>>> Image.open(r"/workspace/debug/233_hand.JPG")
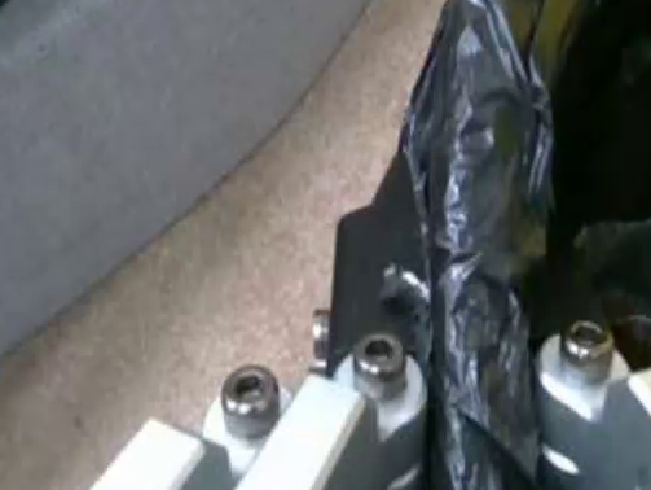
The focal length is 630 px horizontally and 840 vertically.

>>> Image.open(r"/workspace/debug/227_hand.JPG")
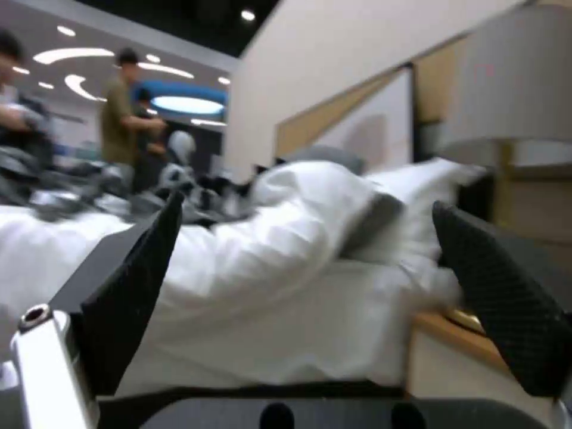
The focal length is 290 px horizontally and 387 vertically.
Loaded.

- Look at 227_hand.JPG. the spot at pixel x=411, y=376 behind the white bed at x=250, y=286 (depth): 0.19 meters
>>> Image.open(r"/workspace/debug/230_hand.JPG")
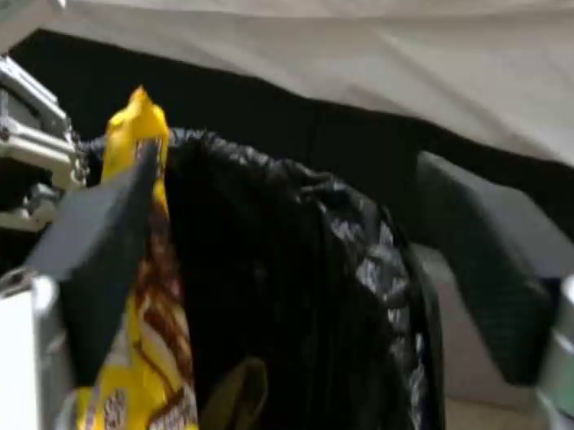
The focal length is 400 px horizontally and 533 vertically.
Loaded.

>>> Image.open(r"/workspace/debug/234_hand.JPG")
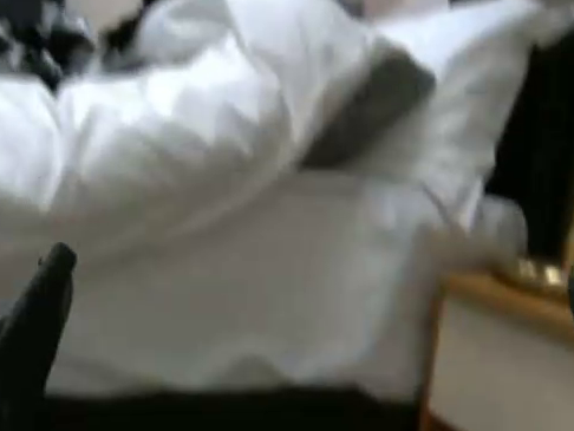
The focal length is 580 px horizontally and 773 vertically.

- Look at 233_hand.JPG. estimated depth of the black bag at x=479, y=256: 0.10 meters
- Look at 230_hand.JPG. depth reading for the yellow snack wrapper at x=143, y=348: 0.24 meters
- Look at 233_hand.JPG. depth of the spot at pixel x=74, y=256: 0.41 meters
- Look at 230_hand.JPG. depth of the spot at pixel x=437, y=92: 0.45 meters
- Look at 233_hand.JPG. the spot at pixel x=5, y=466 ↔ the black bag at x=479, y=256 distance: 0.36 meters
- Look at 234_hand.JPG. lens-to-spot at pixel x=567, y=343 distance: 0.74 meters
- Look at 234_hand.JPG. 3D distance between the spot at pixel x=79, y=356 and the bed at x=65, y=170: 0.15 meters
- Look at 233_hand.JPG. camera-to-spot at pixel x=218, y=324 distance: 0.44 meters
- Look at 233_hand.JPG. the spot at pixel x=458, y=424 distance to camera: 0.10 meters
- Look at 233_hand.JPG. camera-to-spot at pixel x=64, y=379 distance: 0.41 meters
